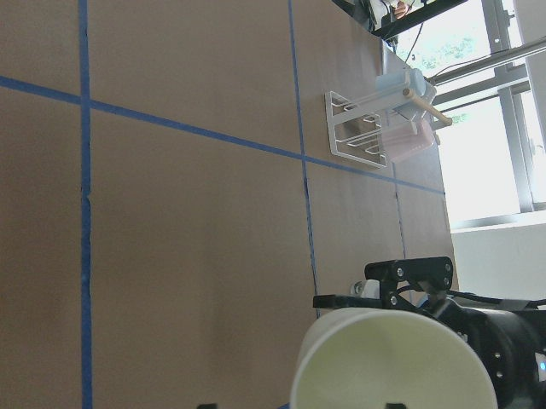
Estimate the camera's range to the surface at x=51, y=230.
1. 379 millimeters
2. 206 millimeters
1. 379 millimeters
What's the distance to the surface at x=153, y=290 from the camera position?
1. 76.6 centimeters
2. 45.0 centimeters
2. 45.0 centimeters
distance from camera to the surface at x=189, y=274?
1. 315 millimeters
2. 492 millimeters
2. 492 millimeters
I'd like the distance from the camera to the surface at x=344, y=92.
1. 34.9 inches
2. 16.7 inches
1. 34.9 inches
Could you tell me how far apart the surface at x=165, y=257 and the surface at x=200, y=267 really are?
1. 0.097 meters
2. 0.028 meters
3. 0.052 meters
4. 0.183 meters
3. 0.052 meters
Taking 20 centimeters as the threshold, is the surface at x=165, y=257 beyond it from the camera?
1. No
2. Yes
2. Yes
